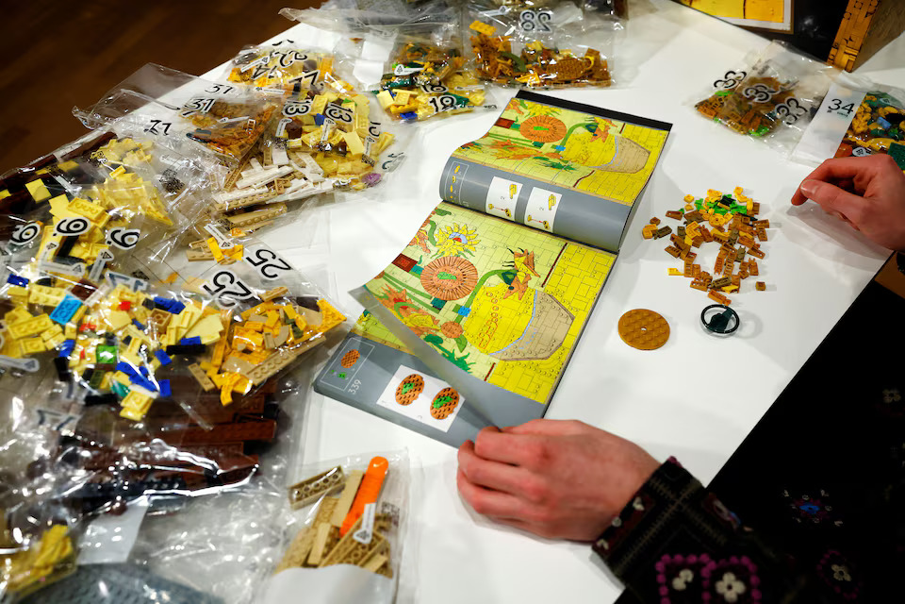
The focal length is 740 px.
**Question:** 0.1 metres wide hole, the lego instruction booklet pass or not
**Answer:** No.

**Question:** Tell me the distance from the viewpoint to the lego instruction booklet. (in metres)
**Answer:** 0.687 metres.

